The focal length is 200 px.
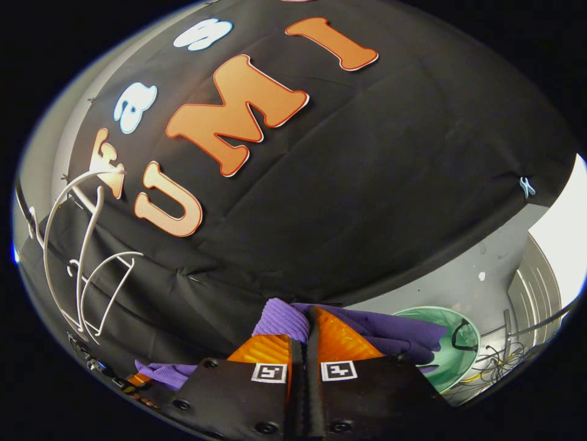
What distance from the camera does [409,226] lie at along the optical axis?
2.402ft

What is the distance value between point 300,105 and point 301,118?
0.158ft

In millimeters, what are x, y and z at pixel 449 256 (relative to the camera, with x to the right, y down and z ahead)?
(851, 216, 812)

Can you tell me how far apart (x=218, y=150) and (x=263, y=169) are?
0.523 feet

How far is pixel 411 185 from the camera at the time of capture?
0.622m

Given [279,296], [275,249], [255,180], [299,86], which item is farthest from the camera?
[279,296]

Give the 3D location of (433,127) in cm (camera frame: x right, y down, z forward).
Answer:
(47.4, -36.8, 47.8)

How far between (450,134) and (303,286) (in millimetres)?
1036

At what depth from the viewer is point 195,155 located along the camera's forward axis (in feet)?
1.776

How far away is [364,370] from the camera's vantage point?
0.190 ft

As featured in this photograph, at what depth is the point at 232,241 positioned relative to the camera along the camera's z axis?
75.9 cm

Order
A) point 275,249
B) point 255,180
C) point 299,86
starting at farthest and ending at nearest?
1. point 275,249
2. point 255,180
3. point 299,86

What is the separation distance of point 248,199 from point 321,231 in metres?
0.307

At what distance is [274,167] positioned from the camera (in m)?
0.591

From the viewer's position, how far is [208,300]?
0.982m

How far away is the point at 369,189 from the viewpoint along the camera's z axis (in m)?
0.640

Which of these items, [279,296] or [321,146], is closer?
[321,146]

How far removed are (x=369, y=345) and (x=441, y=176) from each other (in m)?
0.776

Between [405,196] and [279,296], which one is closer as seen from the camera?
[405,196]

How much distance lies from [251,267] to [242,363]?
835 mm

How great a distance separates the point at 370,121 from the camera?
503mm

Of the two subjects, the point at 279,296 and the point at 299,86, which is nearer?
the point at 299,86

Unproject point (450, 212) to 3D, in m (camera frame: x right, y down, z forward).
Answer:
(0.703, -0.045, 0.677)
